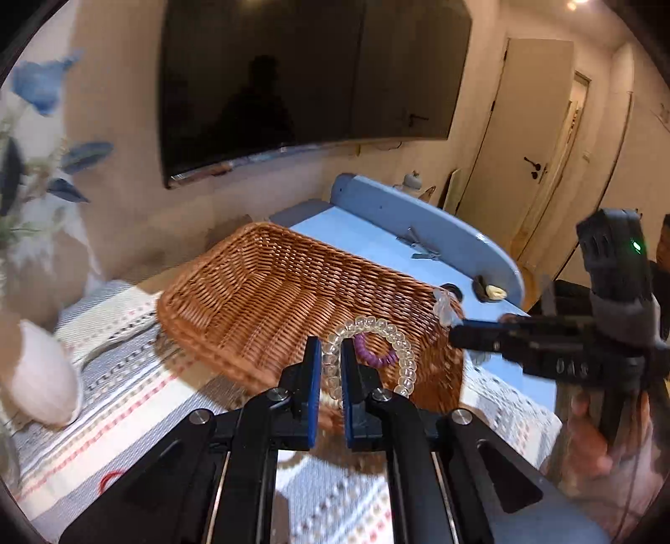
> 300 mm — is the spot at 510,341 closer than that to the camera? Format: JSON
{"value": true}
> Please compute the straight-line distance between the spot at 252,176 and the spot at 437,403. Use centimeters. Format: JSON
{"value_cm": 40.0}
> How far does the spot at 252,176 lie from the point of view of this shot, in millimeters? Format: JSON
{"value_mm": 381}
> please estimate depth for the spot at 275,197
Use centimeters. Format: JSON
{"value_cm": 45.2}
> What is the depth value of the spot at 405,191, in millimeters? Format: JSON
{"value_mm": 800}
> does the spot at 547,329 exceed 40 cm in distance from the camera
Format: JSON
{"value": false}
